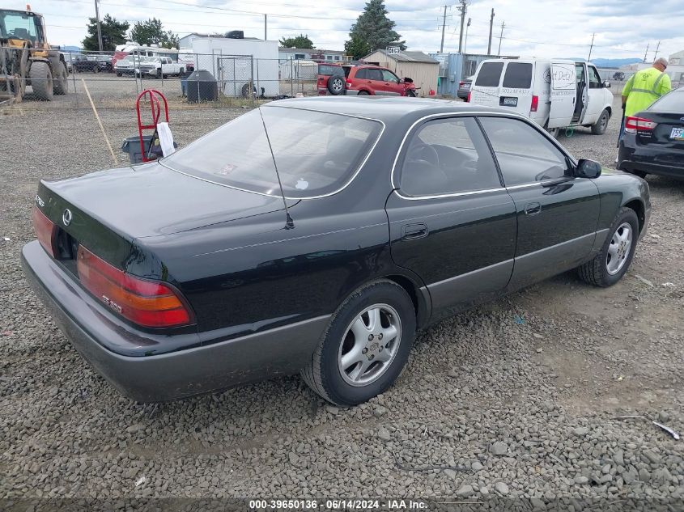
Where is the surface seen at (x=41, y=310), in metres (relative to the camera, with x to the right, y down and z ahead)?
(-2.14, 0.39, 3.88)

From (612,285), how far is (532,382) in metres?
1.98

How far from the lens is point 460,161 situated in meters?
3.46

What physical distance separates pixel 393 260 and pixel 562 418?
128cm

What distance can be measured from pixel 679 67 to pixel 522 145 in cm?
4432

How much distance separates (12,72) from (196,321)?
754 inches

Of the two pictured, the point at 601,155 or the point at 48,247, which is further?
the point at 601,155

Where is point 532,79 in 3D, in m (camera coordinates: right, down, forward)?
(4.30, -3.98, 12.29)

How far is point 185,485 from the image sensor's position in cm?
243

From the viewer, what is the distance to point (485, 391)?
10.5ft

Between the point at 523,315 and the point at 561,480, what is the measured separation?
5.92 ft

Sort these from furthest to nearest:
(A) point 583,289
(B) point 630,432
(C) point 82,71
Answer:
(C) point 82,71
(A) point 583,289
(B) point 630,432

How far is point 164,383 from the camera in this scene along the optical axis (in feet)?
7.40

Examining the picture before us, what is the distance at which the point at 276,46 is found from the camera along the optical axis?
82.0 ft

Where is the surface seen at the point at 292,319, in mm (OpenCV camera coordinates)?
(-227, 291, 2504)

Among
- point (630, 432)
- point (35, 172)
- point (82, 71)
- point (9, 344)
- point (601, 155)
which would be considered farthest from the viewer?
point (82, 71)

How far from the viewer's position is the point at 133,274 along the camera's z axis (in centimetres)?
221

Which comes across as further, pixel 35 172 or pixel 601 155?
pixel 601 155

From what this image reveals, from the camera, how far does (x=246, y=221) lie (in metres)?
2.44

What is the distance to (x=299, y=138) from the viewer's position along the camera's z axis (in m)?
3.18

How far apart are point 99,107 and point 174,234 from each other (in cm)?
1836

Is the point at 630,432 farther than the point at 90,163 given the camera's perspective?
No

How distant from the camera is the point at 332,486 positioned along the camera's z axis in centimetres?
246
